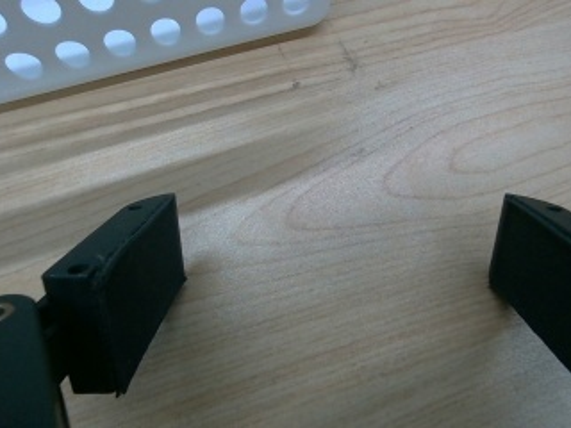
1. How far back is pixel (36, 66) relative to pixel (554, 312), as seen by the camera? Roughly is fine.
~52 mm.
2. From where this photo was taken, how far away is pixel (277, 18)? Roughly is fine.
~132 mm.
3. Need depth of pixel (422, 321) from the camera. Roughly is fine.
~96 mm.
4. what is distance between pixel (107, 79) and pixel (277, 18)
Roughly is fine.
~62 mm.
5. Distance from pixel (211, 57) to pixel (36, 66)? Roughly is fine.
~54 mm.
